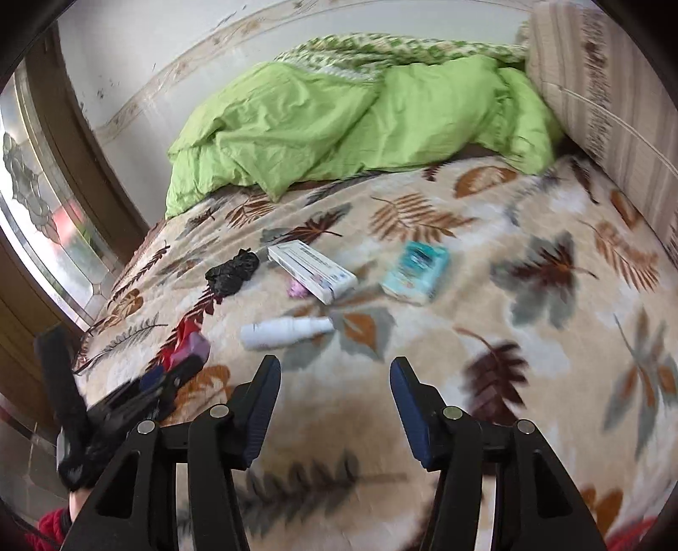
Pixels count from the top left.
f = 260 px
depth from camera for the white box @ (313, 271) 29.1 cm
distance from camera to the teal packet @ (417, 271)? 26.1 cm
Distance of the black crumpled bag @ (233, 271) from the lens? 34.0 cm
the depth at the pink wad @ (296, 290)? 30.2 cm
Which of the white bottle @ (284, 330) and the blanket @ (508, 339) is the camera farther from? the white bottle
